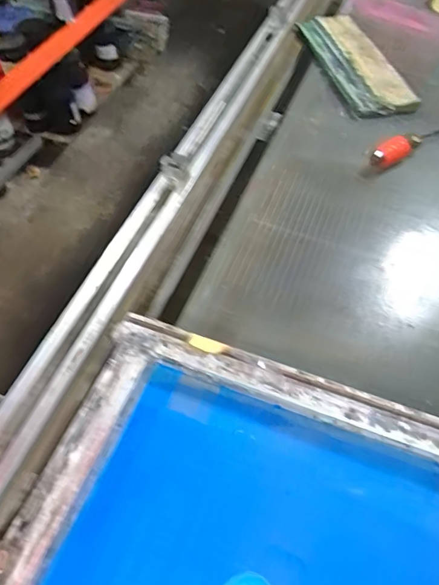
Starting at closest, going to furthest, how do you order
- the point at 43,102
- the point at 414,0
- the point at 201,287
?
the point at 201,287 → the point at 414,0 → the point at 43,102

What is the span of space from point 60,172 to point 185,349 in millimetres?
1524

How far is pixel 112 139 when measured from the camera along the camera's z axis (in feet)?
6.300

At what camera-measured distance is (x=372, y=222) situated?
667 millimetres

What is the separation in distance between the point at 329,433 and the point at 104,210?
4.724 feet

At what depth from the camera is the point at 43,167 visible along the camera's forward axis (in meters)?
1.797

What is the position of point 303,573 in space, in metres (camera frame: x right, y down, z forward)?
(0.078, 0.260, 0.412)

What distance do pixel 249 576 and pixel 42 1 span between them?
2115mm

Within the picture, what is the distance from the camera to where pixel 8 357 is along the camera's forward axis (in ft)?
4.510

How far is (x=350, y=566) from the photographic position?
0.413 m

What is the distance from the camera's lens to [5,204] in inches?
66.93

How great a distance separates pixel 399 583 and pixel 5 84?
1724mm

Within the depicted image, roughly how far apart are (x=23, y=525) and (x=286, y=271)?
41.7cm

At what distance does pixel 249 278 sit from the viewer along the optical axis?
610 millimetres

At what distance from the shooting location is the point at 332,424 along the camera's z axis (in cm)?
48.4

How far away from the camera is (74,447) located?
45.7cm

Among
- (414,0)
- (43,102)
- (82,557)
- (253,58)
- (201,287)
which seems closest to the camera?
(82,557)

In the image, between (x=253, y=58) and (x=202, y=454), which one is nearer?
(x=202, y=454)

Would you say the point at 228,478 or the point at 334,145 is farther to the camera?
the point at 334,145

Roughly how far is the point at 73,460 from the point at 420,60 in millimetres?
1115

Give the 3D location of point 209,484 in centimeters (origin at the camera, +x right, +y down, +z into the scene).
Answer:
(-1.0, 19.7, 46.3)

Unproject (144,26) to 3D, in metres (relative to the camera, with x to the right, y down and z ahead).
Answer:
(-0.311, -1.101, 1.918)

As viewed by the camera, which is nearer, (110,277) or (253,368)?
(253,368)
